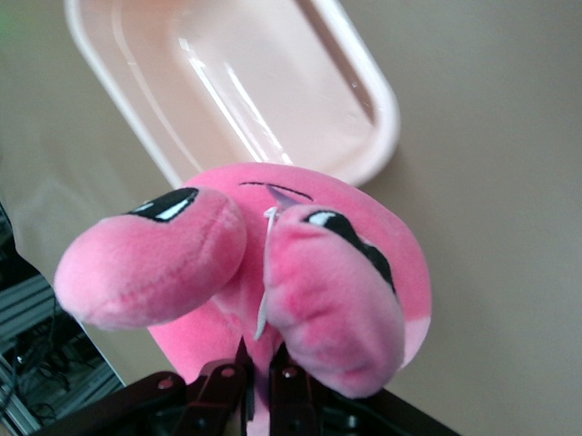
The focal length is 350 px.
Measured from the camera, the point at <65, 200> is 0.657 m away.
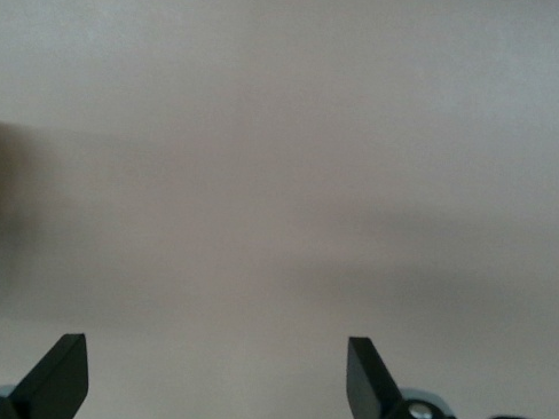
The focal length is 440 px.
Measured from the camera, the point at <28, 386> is 0.117 m away.
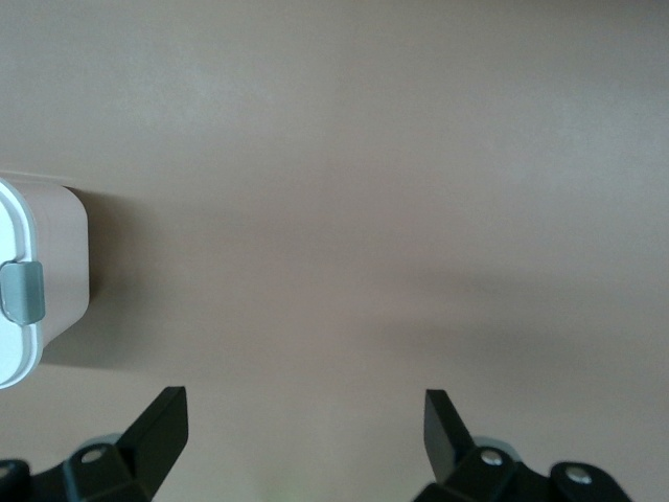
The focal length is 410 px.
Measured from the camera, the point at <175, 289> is 0.565 m away.
